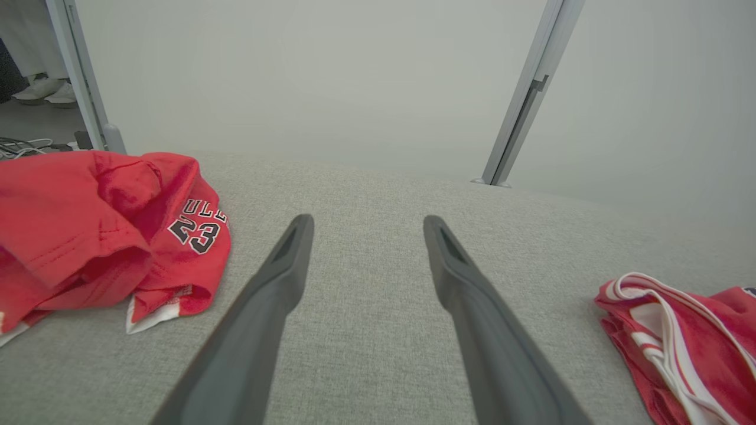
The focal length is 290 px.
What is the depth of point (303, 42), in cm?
60.7
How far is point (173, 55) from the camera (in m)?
0.64
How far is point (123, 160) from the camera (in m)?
0.20
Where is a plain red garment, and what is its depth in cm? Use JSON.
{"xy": [114, 223], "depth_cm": 16.7}
